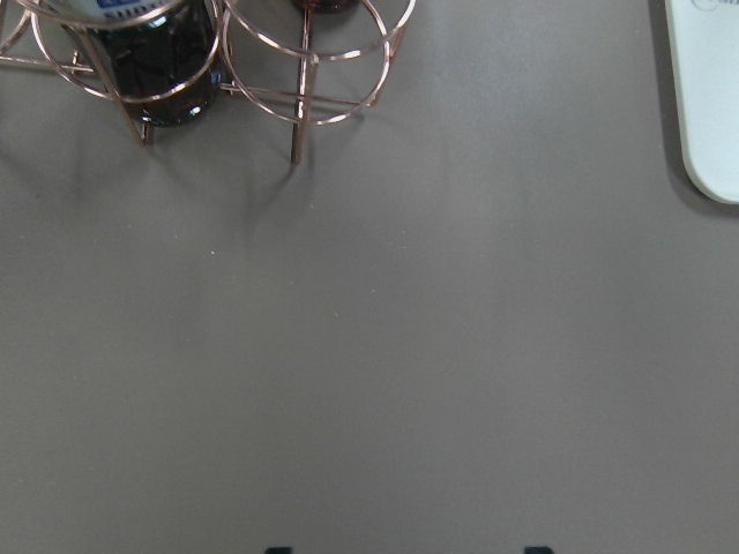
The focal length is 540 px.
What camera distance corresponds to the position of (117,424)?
28.6 cm

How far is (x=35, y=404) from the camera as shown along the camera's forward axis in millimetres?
280

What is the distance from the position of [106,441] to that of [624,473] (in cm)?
30.6

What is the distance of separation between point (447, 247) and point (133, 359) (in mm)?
195

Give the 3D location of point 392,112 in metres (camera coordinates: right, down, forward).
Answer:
(0.014, -0.108, 0.347)

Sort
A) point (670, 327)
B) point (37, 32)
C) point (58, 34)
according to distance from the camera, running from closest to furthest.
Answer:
1. point (37, 32)
2. point (58, 34)
3. point (670, 327)

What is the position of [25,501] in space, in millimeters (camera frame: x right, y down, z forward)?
(-175, 113, 272)

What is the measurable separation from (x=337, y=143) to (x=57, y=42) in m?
0.173

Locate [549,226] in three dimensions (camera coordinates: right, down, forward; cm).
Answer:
(11.8, -3.5, 35.5)

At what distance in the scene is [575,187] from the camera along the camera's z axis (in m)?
0.364

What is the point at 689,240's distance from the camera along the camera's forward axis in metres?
0.375

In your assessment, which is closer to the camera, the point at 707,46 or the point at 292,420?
the point at 292,420

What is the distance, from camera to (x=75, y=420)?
0.927 ft

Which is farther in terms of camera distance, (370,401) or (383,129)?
(383,129)

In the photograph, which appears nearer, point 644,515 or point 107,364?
point 107,364

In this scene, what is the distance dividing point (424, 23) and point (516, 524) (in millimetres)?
325

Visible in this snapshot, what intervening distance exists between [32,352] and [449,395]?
232 mm

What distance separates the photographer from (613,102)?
38.2 cm

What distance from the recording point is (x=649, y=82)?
1.282 ft

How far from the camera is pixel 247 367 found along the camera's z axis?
0.996 ft

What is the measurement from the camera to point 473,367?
1.081 ft

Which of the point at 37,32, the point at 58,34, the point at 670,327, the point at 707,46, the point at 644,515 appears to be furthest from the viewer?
the point at 707,46

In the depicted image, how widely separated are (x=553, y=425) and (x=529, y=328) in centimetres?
6.1
